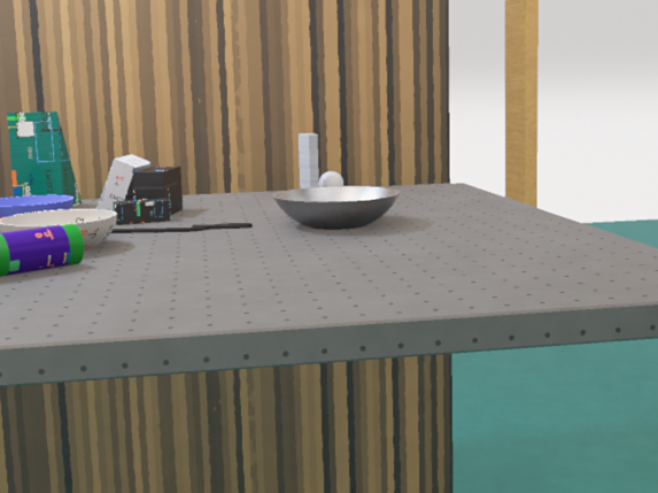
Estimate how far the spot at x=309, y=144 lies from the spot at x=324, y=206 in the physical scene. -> 13 inches
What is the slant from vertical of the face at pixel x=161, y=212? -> 0 deg
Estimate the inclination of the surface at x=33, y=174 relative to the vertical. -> 0 deg
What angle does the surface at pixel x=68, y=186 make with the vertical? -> 0 deg
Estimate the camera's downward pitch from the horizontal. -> 10 deg
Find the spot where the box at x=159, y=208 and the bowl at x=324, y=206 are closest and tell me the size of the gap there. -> 6 inches
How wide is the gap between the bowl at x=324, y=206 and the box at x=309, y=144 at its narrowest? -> 7 inches
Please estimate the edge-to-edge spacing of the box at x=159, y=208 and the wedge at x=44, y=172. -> 8 inches
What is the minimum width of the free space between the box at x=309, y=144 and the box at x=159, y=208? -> 10 inches
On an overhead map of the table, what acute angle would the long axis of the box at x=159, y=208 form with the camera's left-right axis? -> 22 deg
